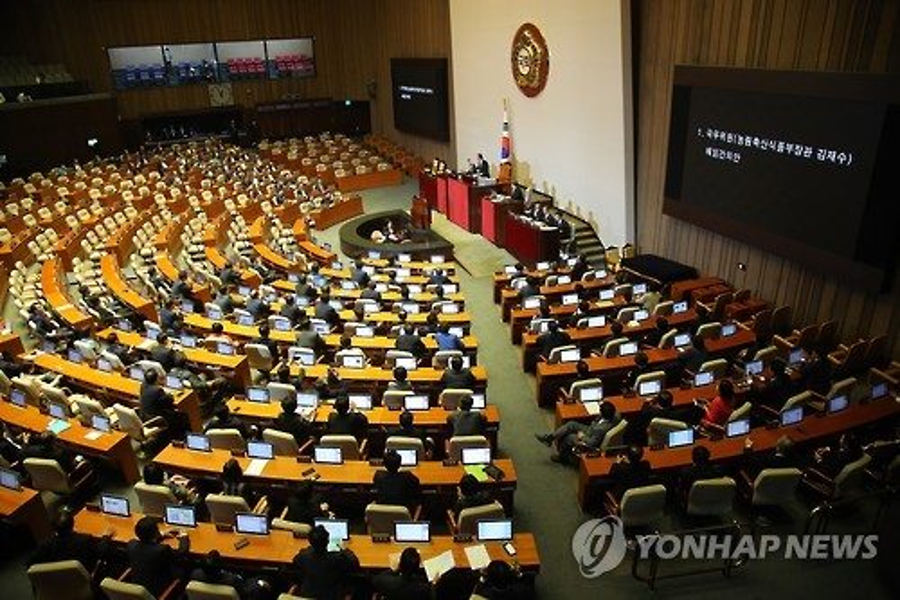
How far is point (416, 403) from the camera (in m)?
8.63
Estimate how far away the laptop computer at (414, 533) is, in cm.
630.1
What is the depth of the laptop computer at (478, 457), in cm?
745.3
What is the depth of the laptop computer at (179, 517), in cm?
667.6
